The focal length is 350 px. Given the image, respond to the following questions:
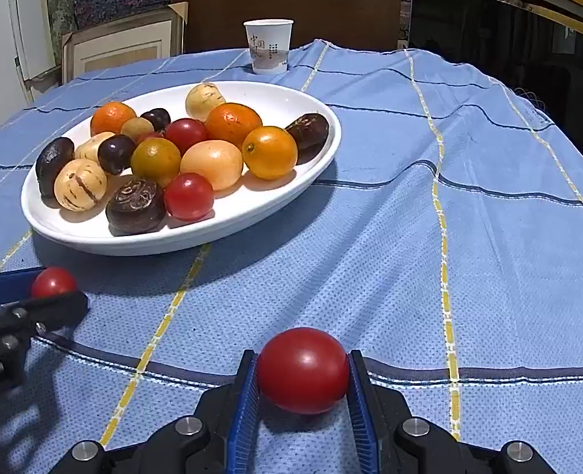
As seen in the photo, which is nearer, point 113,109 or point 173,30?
point 113,109

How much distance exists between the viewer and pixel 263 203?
0.586 ft

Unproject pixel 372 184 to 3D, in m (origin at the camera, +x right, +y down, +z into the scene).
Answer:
(0.060, -0.040, 0.256)

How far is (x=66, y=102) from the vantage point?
487 mm

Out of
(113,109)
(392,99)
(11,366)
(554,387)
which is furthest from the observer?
(392,99)

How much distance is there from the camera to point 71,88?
1.820 feet

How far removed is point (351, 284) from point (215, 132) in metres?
0.155

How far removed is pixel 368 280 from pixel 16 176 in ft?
1.279

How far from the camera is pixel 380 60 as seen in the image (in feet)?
1.826

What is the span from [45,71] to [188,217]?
168.0cm

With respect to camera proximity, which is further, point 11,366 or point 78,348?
point 78,348

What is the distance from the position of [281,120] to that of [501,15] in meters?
1.192

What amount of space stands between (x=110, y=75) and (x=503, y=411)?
79.1 cm

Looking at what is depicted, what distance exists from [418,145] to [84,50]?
1.593 m

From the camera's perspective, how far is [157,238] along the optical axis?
162 mm

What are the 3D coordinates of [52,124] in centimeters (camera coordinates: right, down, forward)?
(-35.5, -17.7, 41.5)

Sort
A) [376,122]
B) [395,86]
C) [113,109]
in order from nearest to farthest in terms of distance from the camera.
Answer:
[113,109]
[376,122]
[395,86]

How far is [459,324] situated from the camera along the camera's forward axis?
161 mm

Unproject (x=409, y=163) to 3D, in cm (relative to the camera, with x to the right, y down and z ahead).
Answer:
(9.4, -6.1, 26.8)

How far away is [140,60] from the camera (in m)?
1.228

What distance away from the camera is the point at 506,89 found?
457 millimetres

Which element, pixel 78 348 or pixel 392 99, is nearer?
pixel 78 348

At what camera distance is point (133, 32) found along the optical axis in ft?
3.864
